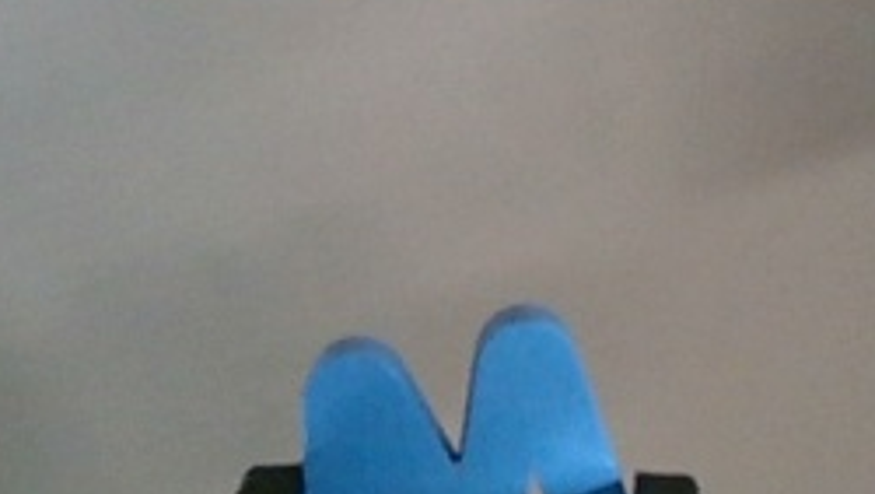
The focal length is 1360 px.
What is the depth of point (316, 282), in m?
0.255
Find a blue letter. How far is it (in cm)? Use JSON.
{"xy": [383, 464], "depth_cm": 14.9}
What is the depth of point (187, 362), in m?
0.262
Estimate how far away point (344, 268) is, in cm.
25.4
